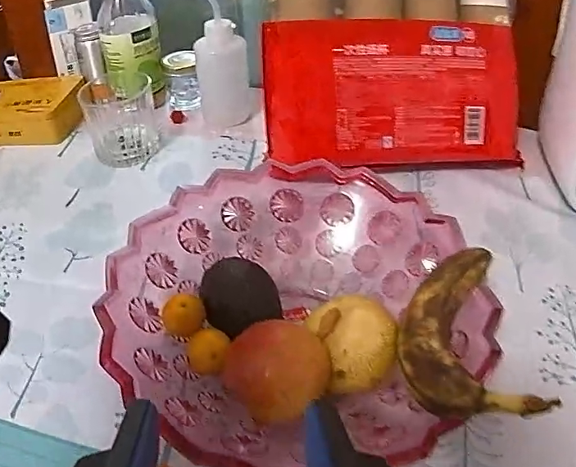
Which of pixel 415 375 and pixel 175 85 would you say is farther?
pixel 175 85

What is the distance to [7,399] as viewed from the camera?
1.082 feet

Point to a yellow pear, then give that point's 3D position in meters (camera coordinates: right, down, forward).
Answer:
(355, 340), at (0.042, 0.066, 0.303)

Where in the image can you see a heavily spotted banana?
[441, 340]

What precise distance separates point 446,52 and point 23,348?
1.580 feet

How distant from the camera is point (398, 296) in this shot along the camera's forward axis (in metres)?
0.388

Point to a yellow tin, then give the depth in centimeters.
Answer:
[15,113], 55.6 centimeters

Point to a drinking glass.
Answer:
(122, 123)

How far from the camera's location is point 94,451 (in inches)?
12.10

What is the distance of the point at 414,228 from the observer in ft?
1.311

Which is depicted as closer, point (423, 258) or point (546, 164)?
point (423, 258)

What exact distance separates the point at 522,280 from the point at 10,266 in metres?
0.489

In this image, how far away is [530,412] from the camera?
0.742 ft

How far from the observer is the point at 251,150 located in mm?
564

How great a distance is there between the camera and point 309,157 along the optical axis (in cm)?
49.9

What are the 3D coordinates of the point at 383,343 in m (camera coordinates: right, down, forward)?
(0.060, 0.068, 0.304)

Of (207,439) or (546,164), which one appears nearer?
(207,439)

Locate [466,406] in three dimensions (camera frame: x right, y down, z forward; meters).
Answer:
(0.098, 0.090, 0.245)

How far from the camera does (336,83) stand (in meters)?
0.469

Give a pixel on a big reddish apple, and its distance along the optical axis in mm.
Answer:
[277, 370], 281 mm

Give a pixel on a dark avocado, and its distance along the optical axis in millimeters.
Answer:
(242, 296), 343 millimeters

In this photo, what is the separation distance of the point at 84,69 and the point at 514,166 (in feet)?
1.834

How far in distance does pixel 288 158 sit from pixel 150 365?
0.270 meters
